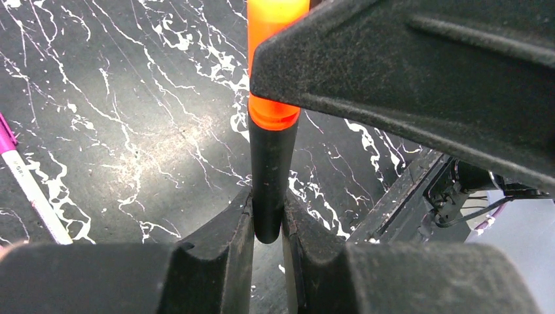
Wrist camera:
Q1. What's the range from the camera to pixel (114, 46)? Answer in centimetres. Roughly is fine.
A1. 29

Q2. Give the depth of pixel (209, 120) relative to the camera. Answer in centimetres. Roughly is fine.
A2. 32

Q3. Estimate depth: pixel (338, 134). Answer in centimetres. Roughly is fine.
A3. 40

